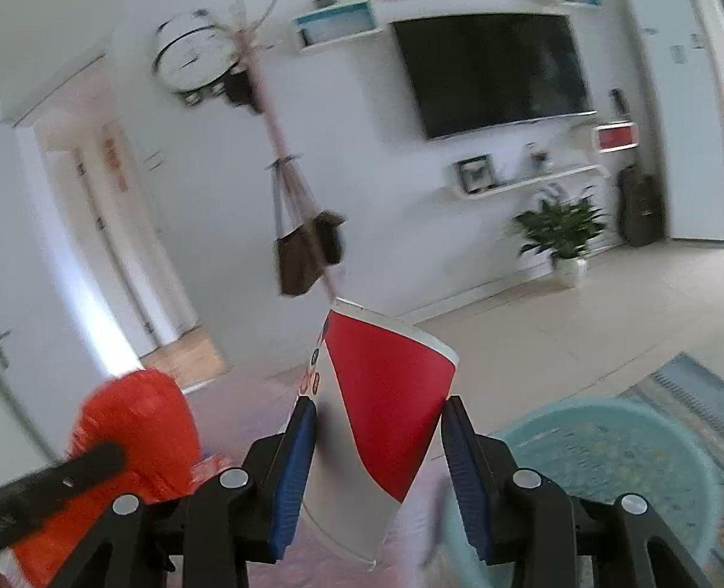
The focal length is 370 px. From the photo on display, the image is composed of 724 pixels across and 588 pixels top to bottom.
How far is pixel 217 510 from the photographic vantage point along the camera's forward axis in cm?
6.2

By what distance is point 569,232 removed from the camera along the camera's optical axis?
1.638 m

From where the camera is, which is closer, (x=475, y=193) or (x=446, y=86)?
(x=446, y=86)

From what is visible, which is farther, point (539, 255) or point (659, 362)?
point (539, 255)

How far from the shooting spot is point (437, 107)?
5.199 feet

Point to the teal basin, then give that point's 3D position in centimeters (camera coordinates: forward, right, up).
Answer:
(613, 452), at (33.5, 29.4, -18.3)

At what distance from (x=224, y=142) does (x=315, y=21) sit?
0.713 m

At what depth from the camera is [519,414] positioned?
3.831 feet

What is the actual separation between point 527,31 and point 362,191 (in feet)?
4.234

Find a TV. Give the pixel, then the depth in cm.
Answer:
(492,72), 154.4 cm

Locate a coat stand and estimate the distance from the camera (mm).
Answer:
(286,180), 1442 mm

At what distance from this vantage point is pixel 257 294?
1.804m

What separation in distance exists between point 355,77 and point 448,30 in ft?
1.722

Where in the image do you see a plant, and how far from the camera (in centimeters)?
[564,235], 165.3 centimeters

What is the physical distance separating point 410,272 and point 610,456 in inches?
62.26

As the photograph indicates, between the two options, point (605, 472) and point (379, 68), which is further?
point (379, 68)

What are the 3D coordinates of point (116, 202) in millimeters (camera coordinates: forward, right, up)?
(2710, -2174, 840)

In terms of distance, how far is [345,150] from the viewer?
1.644 meters

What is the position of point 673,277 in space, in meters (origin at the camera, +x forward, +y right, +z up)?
(1.513, 1.695, 0.130)

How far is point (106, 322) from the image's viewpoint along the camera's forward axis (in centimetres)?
207.1

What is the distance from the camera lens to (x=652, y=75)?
1.418 metres
